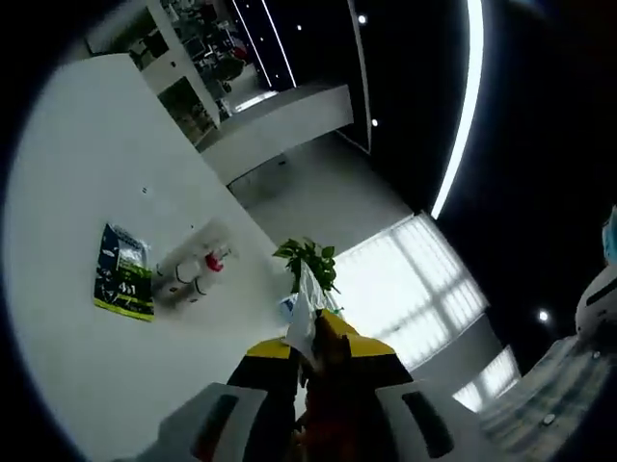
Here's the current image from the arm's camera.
So how far away from us is the point at (461, 296) in this picture?
A: 0.95 m
B: 1.39 m
C: 2.03 m
D: 0.65 m
C
Depth check: which is nearer the camera, the point at (234, 363) or the red cap at pixel (214, 262)?
A: the point at (234, 363)
B: the red cap at pixel (214, 262)
B
5 m — is the point at (206, 145) closer than that to the camera?
A: Yes
B: No
A
Could you check which is nearer to the camera, the point at (209, 105) or the point at (384, 218)?
A: the point at (209, 105)
B: the point at (384, 218)
A
Please report the distance between the lens and the point at (464, 202).
A: 1.04 m
B: 2.09 m
B
Distance of the point at (336, 239) from the lens?
A: 0.92 m
B: 0.54 m
C: 2.68 m
D: 1.57 m
C
Report the point-to-point distance between the point at (336, 239) and the red cap at pixel (214, 262).
A: 2.40 m
B: 1.52 m
A
